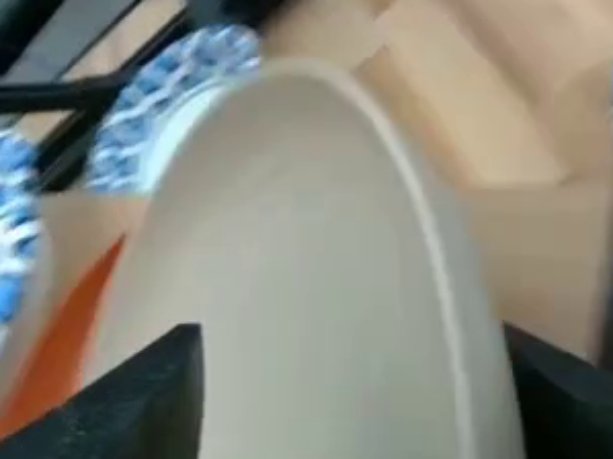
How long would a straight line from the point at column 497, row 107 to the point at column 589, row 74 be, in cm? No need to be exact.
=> 5 centimetres
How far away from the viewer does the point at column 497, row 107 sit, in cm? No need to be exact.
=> 39 centimetres
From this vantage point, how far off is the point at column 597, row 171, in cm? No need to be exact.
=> 34 centimetres
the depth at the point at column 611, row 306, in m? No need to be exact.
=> 0.13 metres
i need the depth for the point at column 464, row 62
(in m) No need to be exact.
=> 0.42 metres
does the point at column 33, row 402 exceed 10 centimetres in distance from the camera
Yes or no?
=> Yes
